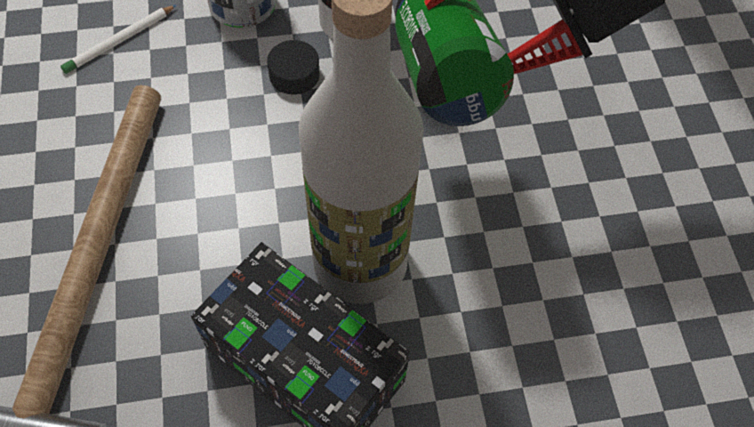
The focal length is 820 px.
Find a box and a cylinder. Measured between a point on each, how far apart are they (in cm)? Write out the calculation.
Box: at (300, 344), depth ≈ 55.6 cm
Cylinder: at (293, 67), depth ≈ 72.9 cm
Gap in the image plane ≈ 21.9 cm
Depth gap = 72.9 - 55.6 = 17.3 cm
Total distance = sqrt(gap in the image plane^2 + depth gap^2) = sqrt(21.9^2 + 17.3^2) = 27.9 cm
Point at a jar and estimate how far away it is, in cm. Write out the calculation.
Position in the image: (453, 60)
Edge pixels: (409, 71), (499, 41)
Apparent span = sqrt((499 - 409)^2 + (71 - 41)^2) = 95 px
Actual span ≈ 5.9 cm
Depth = focal length * actual span / apparent span = 820 * 5.9 / 95 = 50.9 cm
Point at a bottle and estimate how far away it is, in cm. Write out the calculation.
Position in the image: (360, 159)
Edge pixels: (300, 152), (421, 152)
Apparent span = 421 - 300 = 121 px
Actual span ≈ 7.2 cm
Depth = focal length * actual span / apparent span = 820 * 7.2 / 121 = 48.8 cm
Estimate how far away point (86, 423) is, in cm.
57.3
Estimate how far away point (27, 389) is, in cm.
58.1
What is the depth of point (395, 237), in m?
0.56
